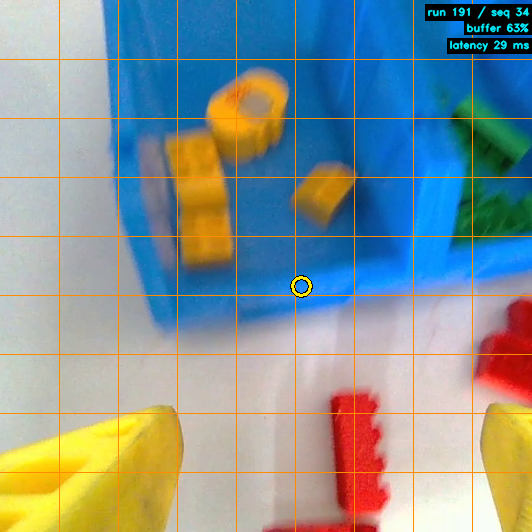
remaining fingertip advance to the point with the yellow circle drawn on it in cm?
14.4 cm
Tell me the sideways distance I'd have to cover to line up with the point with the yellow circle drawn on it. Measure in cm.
1.5 cm to the left
